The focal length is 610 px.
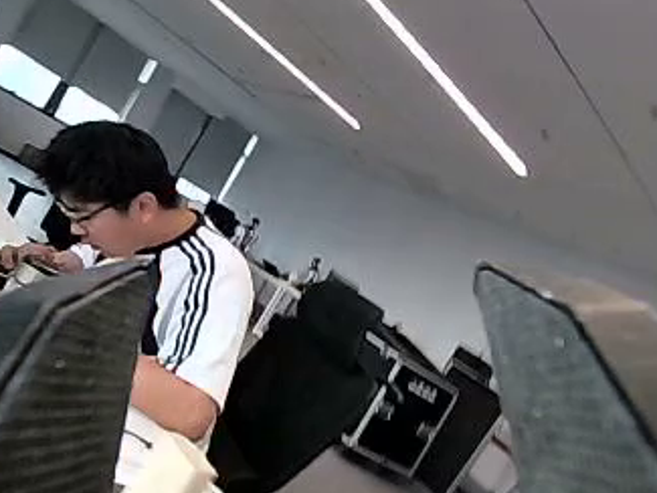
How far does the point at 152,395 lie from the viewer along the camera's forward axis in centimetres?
96.6

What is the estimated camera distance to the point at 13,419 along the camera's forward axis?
0.195 ft

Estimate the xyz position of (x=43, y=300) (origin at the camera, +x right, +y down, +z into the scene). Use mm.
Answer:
(-34, 6, 72)

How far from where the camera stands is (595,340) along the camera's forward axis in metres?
0.067

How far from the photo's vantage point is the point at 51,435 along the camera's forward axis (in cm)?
6.7

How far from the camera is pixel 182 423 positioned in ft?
3.202

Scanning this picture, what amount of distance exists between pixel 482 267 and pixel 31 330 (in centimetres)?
6.4

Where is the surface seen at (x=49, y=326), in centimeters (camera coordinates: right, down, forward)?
(-3.1, 0.9, 6.8)

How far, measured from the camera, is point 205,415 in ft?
3.271

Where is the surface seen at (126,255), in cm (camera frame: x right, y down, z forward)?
(-38.1, 1.7, 113.6)

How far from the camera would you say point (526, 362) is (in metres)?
0.082

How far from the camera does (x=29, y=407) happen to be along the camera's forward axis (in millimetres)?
62

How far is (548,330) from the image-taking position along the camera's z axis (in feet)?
0.245
